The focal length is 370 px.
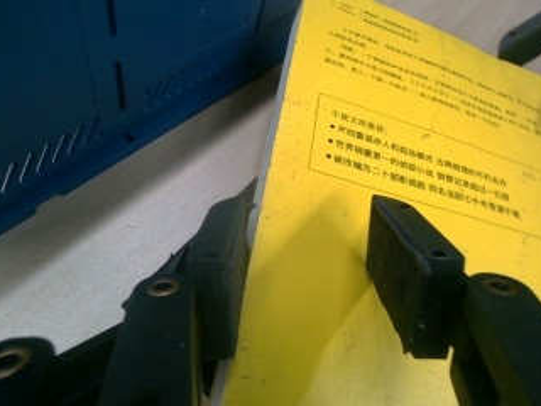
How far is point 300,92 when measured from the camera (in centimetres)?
12.4

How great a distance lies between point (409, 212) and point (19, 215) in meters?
0.14

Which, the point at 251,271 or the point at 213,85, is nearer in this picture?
the point at 251,271

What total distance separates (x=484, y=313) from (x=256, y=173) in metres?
0.13

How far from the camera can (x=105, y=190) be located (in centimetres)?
15.5

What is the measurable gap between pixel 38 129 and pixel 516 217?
0.17 metres

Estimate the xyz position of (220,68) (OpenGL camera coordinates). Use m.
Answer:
(-0.025, 0.069, -0.187)

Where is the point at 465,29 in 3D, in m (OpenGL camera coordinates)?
(0.163, 0.145, -0.304)

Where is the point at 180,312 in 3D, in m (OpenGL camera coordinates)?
(-0.015, -0.018, -0.062)

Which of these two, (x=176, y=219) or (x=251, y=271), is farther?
(x=176, y=219)

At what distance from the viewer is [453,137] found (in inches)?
5.66

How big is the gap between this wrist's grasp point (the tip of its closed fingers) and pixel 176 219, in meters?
0.07

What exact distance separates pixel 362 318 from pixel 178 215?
96 millimetres

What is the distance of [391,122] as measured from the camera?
0.13 metres

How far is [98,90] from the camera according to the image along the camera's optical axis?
13.1cm

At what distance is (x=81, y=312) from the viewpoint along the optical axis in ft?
0.43

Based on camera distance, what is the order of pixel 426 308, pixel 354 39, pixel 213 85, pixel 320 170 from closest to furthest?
1. pixel 426 308
2. pixel 320 170
3. pixel 354 39
4. pixel 213 85

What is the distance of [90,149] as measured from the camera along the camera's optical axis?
0.15 m

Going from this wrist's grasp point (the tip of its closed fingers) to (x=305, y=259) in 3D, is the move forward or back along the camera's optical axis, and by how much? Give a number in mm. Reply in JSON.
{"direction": "back", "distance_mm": 21}

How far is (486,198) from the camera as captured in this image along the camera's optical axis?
0.13 m

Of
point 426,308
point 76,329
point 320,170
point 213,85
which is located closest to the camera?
point 426,308

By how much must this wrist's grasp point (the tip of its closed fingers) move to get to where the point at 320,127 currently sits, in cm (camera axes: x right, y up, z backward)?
(0.6, 3.1, -0.3)

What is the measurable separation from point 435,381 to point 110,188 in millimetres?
137

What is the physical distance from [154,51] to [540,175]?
16.5 cm

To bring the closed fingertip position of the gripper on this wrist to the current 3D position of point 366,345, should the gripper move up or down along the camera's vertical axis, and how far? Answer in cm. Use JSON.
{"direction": "down", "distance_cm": 2.7}

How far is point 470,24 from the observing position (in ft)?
1.02

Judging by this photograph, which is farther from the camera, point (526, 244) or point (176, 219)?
point (176, 219)
